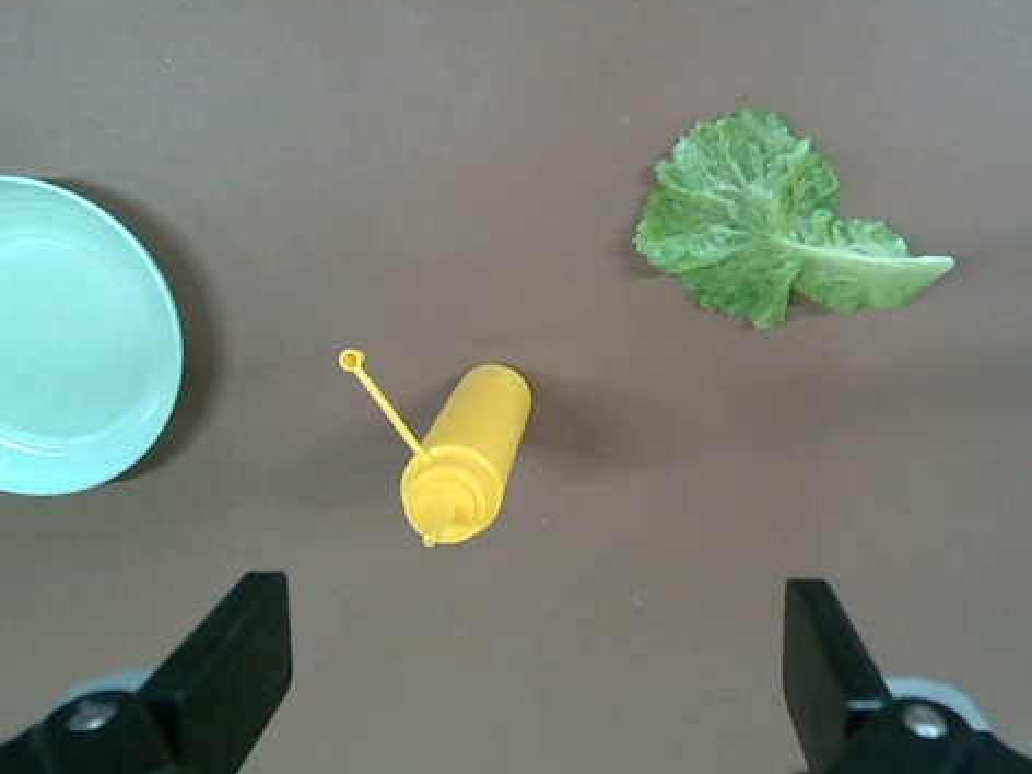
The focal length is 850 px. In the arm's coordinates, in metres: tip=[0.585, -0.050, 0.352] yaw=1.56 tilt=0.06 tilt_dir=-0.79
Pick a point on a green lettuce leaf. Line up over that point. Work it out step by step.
Green lettuce leaf: at (742, 221)
Spot straight below the gripper: (601, 295)
Error right in the image ≈ 0.083 m
Error up in the image ≈ 0.046 m
Image right, in the arm's axes = (cos(yaw), sin(yaw)) = (cos(1.56), sin(1.56)) = (0.011, 1.000)
Image up, in the arm's axes = (-sin(yaw), cos(yaw)) = (-1.000, 0.011)
Move = error right × image right + error up × image up = 0.083 × (0.011, 1.000) + 0.046 × (-1.000, 0.011) = (-0.045, 0.084) m
Target = tip + move = (0.585, -0.050) + (-0.045, 0.084) = (0.540, 0.034) m
Distance to move = √((-0.045)² + 0.084²) = 0.095 m
Lined up already (within 0.02 m)? 0.095 ≥ 0.02, so no
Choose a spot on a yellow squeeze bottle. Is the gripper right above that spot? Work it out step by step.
Yellow squeeze bottle: at (460, 466)
Spot straight below the gripper: (601, 295)
Error right in the image ≈ -0.059 m
Error up in the image ≈ -0.055 m
Image right, in the arm's axes = (cos(yaw), sin(yaw)) = (cos(1.56), sin(1.56)) = (0.011, 1.000)
Image up, in the arm's axes = (-sin(yaw), cos(yaw)) = (-1.000, 0.011)
Move = error right × image right + error up × image up = -0.059 × (0.011, 1.000) + (-0.055) × (-1.000, 0.011) = (0.054, -0.060) m
Target = tip + move = (0.585, -0.050) + (0.054, -0.060) = (0.639, -0.110) m
Distance to move = √(0.054² + (-0.060)²) = 0.081 m
Lined up (within 0.02 m)? 0.081 ≥ 0.02, so no
